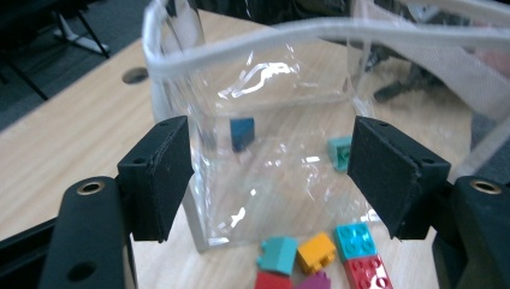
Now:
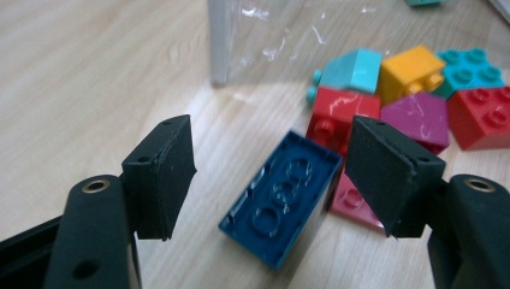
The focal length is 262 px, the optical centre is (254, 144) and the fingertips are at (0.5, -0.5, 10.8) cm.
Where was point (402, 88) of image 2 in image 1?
[308, 268]
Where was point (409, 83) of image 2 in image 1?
[312, 264]
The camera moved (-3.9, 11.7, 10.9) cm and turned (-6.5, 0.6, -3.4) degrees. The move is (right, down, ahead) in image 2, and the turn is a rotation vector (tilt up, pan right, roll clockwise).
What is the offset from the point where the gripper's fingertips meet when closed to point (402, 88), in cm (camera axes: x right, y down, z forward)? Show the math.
In image 1: (308, 268)
Lens distortion: small
With the camera's turn undone = (308, 268) rotated by (6.5, -0.6, 3.4) degrees = (297, 236)
Shift in y = 236 - 88 = 148 px
Pixels from centre = 236 - 144 = 92 px
Depth = (focal length * move down - pixels from centre * move ahead) / shift = (262 * 11.7 - 92 * 10.9) / 148 = (3065.4 - 1002.8) / 148 = 2062.6 / 148 = 13.9 cm
Right of the camera = (x - centre x) * depth / focal length = (402 - 254) * 13.9 / 262 = 7.9 cm
Down from the camera = (y - centre y) * depth / focal length = (88 - 144) * 13.9 / 262 = -3.0 cm
Offset = (right, down, depth) - fingertips = (7.9, -3.0, 13.9) - (0.5, -0.5, 10.8) = (7.4, -2.5, 3.1) cm
Would the fingertips close on that exact spot? no
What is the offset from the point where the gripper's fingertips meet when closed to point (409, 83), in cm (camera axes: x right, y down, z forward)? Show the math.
In image 1: (312, 264)
Lens distortion: small
With the camera's turn undone = (312, 264) rotated by (6.5, -0.6, 3.4) degrees = (301, 232)
Shift in y = 232 - 83 = 149 px
Pixels from centre = 232 - 144 = 88 px
Depth = (focal length * move down - pixels from centre * move ahead) / shift = (262 * 11.7 - 88 * 10.9) / 149 = (3065.4 - 959.2) / 149 = 2106.2 / 149 = 14.1 cm
Right of the camera = (x - centre x) * depth / focal length = (409 - 254) * 14.1 / 262 = 8.3 cm
Down from the camera = (y - centre y) * depth / focal length = (83 - 144) * 14.1 / 262 = -3.3 cm
Offset = (right, down, depth) - fingertips = (8.3, -3.3, 14.1) - (0.5, -0.5, 10.8) = (7.8, -2.8, 3.3) cm
Would the fingertips close on that exact spot? no
